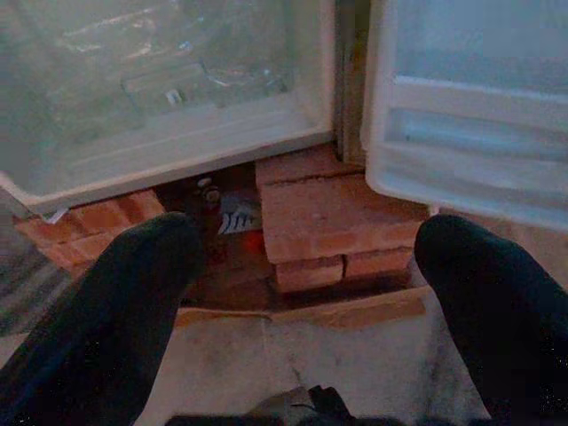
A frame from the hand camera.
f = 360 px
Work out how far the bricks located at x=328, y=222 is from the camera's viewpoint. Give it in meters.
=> Approximately 0.447 meters
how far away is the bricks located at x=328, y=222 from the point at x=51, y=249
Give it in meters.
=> Approximately 0.424 meters
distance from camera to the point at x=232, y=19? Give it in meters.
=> Approximately 0.434 meters
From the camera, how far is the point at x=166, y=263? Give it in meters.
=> Approximately 0.082 meters
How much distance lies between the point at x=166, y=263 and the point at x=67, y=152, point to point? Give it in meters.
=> Approximately 0.497 meters
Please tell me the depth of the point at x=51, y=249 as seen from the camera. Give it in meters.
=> Approximately 0.546 meters
